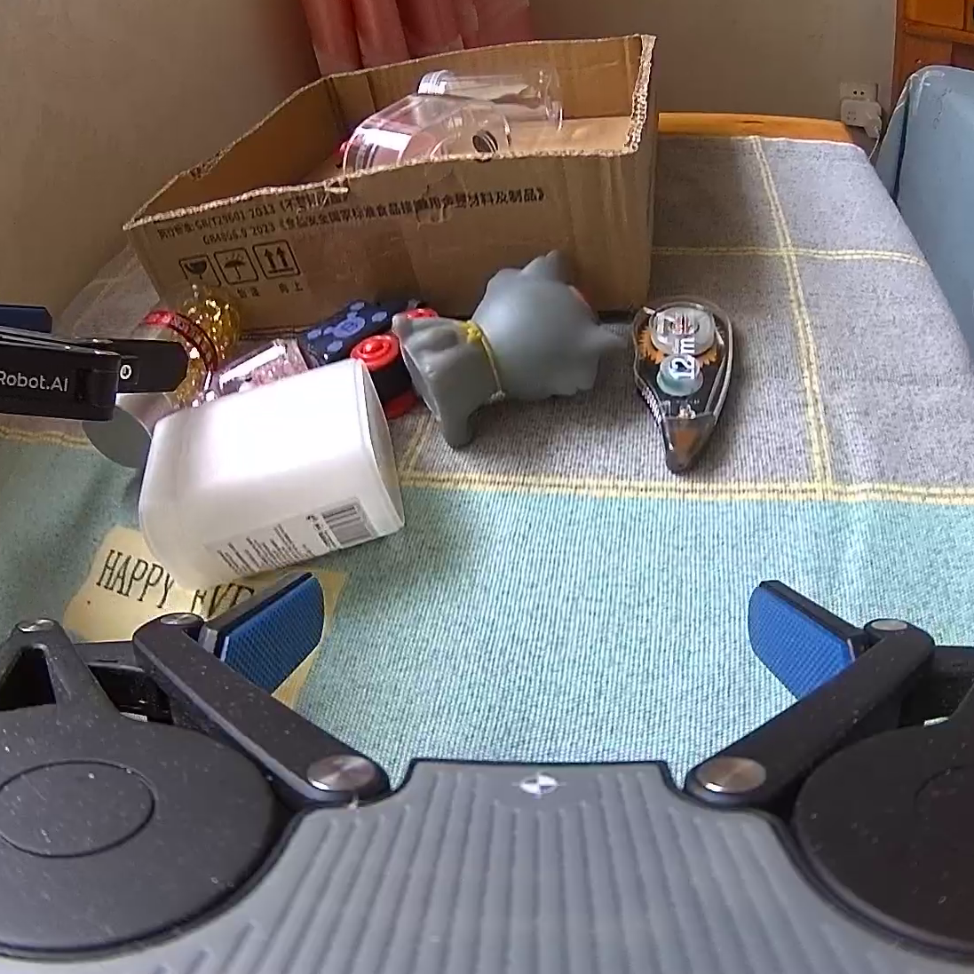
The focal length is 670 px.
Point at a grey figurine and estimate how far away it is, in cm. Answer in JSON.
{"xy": [533, 343], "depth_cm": 22.7}
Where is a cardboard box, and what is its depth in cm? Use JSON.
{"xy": [261, 222], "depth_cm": 26.7}
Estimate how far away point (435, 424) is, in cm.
25.5
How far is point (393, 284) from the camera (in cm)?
28.4
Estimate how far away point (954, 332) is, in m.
0.252
